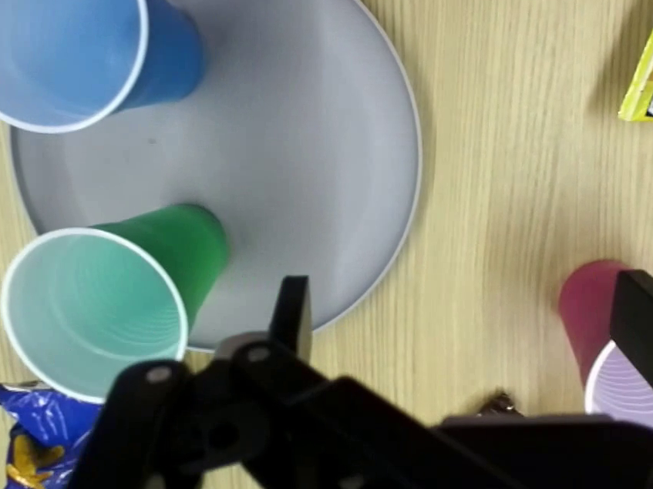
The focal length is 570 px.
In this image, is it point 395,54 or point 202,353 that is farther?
point 202,353

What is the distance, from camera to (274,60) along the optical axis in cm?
35.0

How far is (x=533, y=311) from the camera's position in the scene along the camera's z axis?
1.214 ft

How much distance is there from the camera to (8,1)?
0.258 m

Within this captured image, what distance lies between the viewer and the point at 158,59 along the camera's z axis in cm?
26.3

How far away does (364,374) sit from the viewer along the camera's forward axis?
39.9 cm

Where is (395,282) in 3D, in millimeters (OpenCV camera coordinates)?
(47, 25, 378)

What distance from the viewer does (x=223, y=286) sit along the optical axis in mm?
393

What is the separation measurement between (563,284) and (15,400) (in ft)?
1.240

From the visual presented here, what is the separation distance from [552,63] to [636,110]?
0.056m

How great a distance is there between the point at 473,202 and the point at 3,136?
0.316m

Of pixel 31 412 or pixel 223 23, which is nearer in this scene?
pixel 223 23

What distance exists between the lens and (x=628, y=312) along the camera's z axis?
0.486 feet

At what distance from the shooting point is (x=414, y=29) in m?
0.336

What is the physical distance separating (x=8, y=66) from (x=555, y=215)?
0.310 metres

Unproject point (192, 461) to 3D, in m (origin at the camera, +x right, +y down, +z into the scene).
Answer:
(-0.026, 0.043, 0.114)

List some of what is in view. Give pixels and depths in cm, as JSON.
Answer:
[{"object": "dark wrapped bar", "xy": [499, 404], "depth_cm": 38.9}]

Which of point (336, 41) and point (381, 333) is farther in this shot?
point (381, 333)
